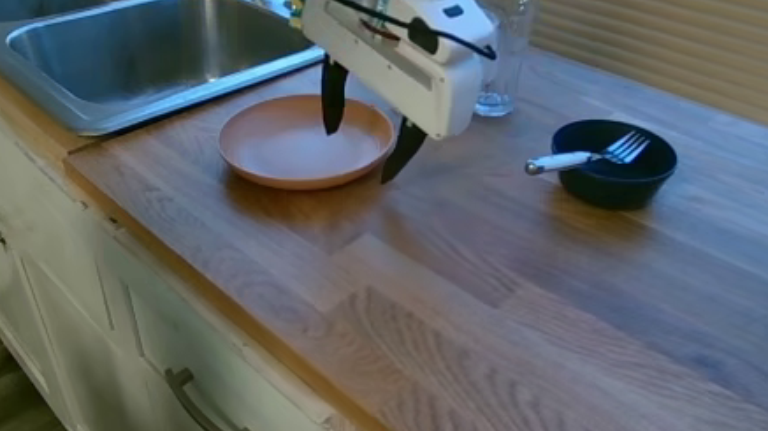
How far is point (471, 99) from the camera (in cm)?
58.6
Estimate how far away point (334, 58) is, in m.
0.674
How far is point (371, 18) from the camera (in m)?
0.573
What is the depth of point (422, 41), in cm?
55.4
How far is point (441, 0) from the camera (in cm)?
56.1
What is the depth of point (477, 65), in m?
0.576
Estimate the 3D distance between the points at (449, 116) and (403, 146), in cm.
8.0
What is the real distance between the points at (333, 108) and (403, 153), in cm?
9.6
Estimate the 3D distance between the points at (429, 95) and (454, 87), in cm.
3.4
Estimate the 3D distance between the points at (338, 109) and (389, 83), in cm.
10.5
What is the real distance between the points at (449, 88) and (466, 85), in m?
0.017
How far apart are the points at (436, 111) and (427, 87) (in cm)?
2.2
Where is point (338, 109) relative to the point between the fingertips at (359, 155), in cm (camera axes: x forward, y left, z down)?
-0.5, 2.2, -4.7
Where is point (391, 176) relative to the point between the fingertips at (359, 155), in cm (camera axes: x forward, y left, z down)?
-3.6, -3.2, 2.1
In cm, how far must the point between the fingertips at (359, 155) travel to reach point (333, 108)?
5.6
